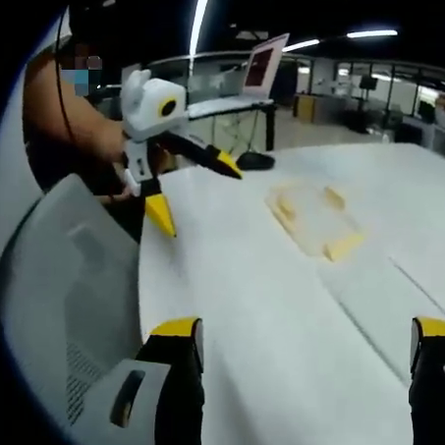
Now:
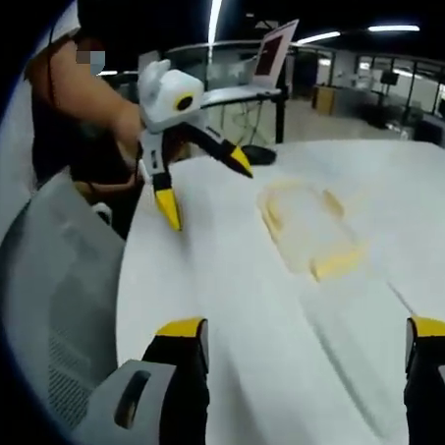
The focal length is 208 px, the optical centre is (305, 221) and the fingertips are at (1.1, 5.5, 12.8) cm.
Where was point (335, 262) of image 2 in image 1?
[344, 246]
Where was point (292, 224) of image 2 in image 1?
[302, 216]
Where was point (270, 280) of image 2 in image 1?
[291, 264]
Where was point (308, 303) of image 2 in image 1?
[328, 279]
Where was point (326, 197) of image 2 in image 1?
[327, 193]
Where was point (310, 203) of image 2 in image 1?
[314, 199]
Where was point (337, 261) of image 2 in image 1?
[346, 246]
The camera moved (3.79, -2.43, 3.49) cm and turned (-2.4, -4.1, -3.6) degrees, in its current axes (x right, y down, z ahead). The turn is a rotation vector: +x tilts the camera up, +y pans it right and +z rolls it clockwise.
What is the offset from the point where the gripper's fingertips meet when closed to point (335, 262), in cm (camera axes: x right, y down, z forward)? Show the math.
In image 1: (344, 246)
Lens distortion: small
Corrected for the turn = (344, 246) rotated by (2.4, 4.1, 3.6) degrees = (358, 240)
Parallax in x = 358 - 335 = 23 px
Pixels from centre = 358 - 305 = 53 px
Depth = (focal length * move right - pixels from centre * move ahead) / parallax = (208 * 3.79 - 53 * 3.49) / 23 = (788.32 - 184.97) / 23 = 603.35 / 23 = 26.2 cm
Right of the camera = (x - centre x) * depth / focal length = (335 - 305) * 26.2 / 208 = 3.8 cm
Down from the camera = (y - centre y) * depth / focal length = (262 - 221) * 26.2 / 208 = 5.2 cm
From the fingertips = (right, down, depth) - fingertips = (3.8, 5.2, 26.2) - (1.1, 5.5, 12.8) = (2.7, -0.3, 13.4) cm
Between the fingers? no
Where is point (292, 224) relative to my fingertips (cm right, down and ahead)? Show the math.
In image 1: (302, 216)
Lens distortion: small
Corrected for the turn = (302, 216) rotated by (2.4, 4.1, 3.6) degrees = (317, 208)
Parallax in x = 317 - 292 = 25 px
Pixels from centre = 317 - 305 = 12 px
Depth = (focal length * move right - pixels from centre * move ahead) / parallax = (208 * 3.79 - 12 * 3.49) / 25 = (788.32 - 41.88) / 25 = 746.44 / 25 = 29.9 cm
Right of the camera = (x - centre x) * depth / focal length = (292 - 305) * 29.9 / 208 = -1.9 cm
Down from the camera = (y - centre y) * depth / focal length = (224 - 221) * 29.9 / 208 = 0.4 cm
From the fingertips = (right, down, depth) - fingertips = (-1.9, 0.4, 29.9) - (1.1, 5.5, 12.8) = (-3.0, -5.1, 17.1) cm
Between the fingers? no
